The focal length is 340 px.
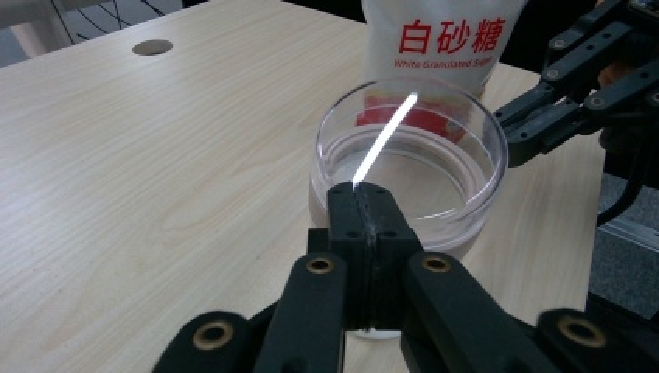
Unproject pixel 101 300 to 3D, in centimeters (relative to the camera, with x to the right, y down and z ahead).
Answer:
(-13.2, 6.7, 19.4)

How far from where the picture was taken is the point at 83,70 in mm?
380

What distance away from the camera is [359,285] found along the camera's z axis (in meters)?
0.079

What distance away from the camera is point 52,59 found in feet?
1.299

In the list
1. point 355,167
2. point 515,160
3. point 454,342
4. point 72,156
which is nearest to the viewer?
point 454,342

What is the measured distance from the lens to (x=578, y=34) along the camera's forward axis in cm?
19.8

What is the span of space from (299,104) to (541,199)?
242 millimetres

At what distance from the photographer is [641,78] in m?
0.169

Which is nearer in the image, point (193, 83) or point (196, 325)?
point (196, 325)

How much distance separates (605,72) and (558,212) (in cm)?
10.8

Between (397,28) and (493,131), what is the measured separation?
0.352ft

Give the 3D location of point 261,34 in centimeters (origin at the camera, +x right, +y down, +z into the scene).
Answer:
(-9.6, -22.0, 48.9)

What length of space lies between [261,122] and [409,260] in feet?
0.914

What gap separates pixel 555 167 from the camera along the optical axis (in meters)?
0.297

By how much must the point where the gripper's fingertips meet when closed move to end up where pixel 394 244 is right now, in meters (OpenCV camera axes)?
(0.005, 0.007, -0.034)

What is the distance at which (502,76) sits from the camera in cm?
40.1

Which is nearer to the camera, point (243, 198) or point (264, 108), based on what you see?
point (243, 198)

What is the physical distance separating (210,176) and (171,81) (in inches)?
6.76

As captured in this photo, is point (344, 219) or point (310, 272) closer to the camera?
point (310, 272)

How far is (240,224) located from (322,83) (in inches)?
8.81

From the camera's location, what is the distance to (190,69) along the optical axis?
39.8 cm

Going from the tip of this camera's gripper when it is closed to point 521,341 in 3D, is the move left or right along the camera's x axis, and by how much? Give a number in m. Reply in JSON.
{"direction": "right", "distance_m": 0.018}

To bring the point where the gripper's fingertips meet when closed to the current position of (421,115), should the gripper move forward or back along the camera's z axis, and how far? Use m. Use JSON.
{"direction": "forward", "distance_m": 0.053}

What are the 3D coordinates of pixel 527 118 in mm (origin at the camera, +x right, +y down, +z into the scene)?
(112, -38, 187)

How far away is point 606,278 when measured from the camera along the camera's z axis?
31.56 inches

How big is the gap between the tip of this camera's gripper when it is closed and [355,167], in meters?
0.050

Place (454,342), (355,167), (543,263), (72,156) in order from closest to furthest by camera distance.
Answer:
(454,342) → (355,167) → (543,263) → (72,156)
